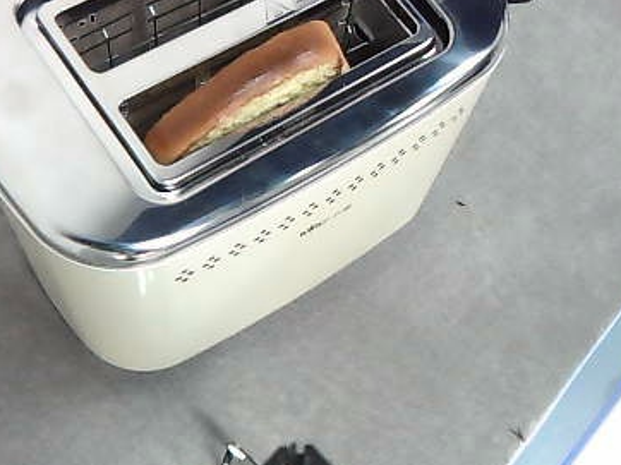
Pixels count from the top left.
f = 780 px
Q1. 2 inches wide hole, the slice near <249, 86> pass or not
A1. Yes.

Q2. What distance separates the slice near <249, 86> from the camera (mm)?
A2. 312

